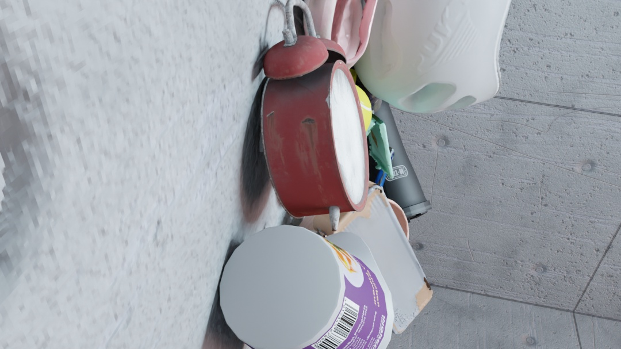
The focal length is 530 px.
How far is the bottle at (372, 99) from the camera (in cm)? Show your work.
Opposite edges: (352, 67), (378, 111)
Actual span across the view ≈ 7.8 cm
Apparent span = √((378 - 352)² + (111 - 67)²) = 51 px
Distance from the camera = focal length × actual span / apparent span = 530 × 7.8 / 51 = 81.1 cm
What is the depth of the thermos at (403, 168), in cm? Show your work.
Opposite edges: (374, 107), (419, 216)
Actual span across the view ≈ 20.9 cm
Apparent span = √((419 - 374)² + (216 - 107)²) = 118 px
Distance from the camera = focal length × actual span / apparent span = 530 × 20.9 / 118 = 93.9 cm
